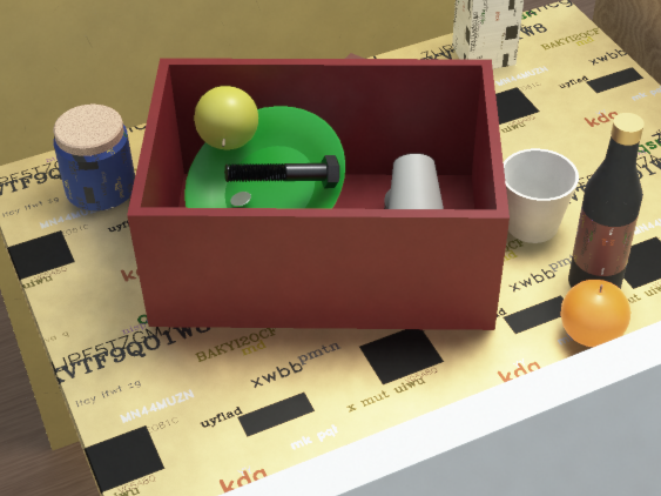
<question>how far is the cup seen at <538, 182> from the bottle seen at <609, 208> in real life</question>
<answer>19 centimeters.</answer>
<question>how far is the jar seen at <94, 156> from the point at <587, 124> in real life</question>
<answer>63 centimeters.</answer>
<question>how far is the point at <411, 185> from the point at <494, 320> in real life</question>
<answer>18 centimeters.</answer>
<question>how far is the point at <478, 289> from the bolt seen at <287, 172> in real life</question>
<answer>24 centimeters.</answer>
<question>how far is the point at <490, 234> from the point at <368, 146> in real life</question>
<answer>29 centimeters.</answer>
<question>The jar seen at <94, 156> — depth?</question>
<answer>137 centimeters.</answer>
